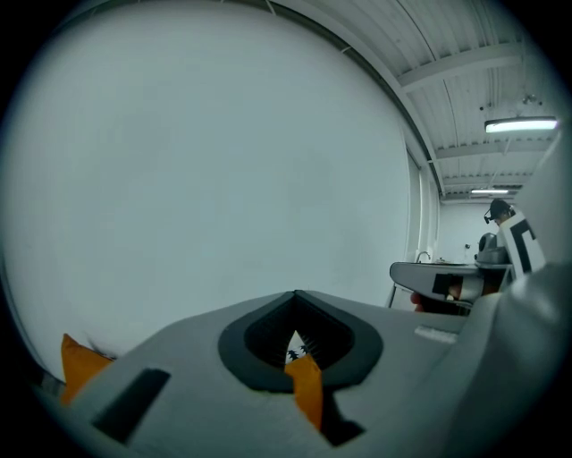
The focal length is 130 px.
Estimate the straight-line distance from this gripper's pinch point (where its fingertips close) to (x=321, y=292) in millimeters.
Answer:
498

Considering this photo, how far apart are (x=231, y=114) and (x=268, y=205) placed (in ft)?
1.07

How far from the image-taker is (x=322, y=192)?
0.51 meters

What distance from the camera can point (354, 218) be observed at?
615mm

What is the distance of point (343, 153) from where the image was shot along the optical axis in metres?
0.57

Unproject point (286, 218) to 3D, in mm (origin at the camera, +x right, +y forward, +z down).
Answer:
(-10, 445, -29)

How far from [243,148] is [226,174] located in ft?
0.33

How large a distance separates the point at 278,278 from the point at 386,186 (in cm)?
89.8

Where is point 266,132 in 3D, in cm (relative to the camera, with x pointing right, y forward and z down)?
(-7.6, 39.5, -31.7)

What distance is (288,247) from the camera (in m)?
0.45

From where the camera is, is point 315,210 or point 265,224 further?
point 315,210

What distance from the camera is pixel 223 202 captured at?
353 mm

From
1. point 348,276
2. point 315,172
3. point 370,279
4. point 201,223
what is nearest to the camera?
point 201,223

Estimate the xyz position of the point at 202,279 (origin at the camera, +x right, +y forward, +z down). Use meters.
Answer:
(-0.247, 0.331, 0.148)

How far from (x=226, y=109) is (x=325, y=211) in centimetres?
50.6

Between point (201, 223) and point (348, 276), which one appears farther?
point (348, 276)

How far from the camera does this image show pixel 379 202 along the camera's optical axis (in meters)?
0.73

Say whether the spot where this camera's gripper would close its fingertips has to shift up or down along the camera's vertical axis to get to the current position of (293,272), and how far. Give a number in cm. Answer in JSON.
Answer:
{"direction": "down", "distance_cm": 10.7}

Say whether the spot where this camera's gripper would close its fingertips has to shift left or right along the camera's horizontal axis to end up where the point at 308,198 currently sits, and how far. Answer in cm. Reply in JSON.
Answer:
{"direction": "right", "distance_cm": 6.2}

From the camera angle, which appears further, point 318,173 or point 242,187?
point 318,173

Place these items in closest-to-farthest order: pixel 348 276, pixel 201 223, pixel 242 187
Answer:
pixel 201 223
pixel 242 187
pixel 348 276

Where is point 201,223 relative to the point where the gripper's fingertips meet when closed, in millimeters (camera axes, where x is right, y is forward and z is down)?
(-246, 218, -65)

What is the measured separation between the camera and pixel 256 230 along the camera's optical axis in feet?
1.31

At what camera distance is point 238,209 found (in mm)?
372

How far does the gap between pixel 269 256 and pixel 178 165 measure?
14.92 inches

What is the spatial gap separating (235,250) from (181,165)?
0.28 meters

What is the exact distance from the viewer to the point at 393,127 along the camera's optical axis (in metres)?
0.93
